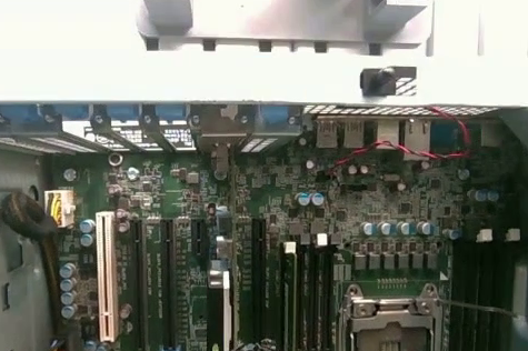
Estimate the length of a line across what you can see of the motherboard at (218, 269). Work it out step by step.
Real size ~ 27.2 cm
Opposite edges: (60, 270), (452, 268)
Size in pixels = sqrt((452 - 60)**2 + (270 - 268)**2) = 392 px
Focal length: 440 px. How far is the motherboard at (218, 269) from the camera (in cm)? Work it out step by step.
Depth = focal length * real size / size in pixels = 440 * 27.2 / 392 = 30.5 cm
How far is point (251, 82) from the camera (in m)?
0.15
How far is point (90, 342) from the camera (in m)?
0.30
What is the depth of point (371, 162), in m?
0.30
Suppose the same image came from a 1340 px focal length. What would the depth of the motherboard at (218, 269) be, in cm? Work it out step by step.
Depth = focal length * real size / size in pixels = 1340 * 27.2 / 392 = 93.0 cm
